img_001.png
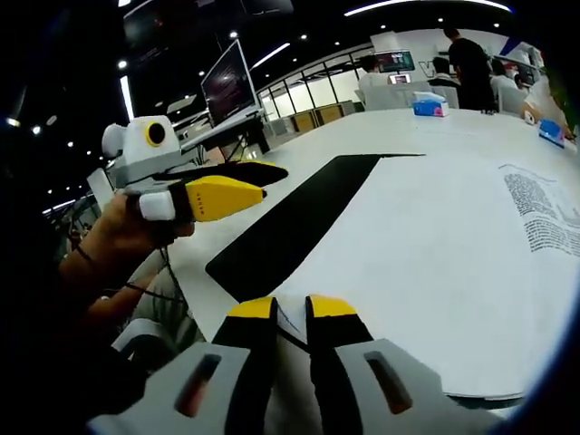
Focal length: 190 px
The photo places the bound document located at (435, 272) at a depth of 9.6 cm.
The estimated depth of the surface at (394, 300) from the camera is 9.5 cm.
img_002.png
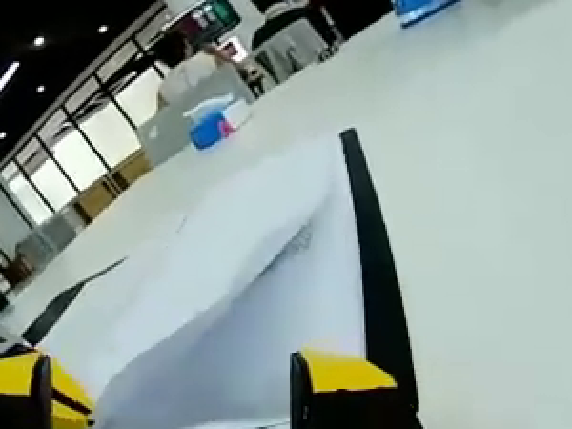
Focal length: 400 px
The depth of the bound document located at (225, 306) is 22.3 cm.
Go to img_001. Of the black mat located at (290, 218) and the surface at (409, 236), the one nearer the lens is the surface at (409, 236).
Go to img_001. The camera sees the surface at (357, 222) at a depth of 17.3 cm.
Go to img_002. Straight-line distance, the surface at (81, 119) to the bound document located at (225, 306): 559.3 cm.
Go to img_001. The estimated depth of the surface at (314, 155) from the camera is 42.8 cm.
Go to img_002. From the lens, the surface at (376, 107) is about 39.7 cm away.
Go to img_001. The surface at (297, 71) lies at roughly 440.4 cm from the camera.
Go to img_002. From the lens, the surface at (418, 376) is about 12.1 cm away.
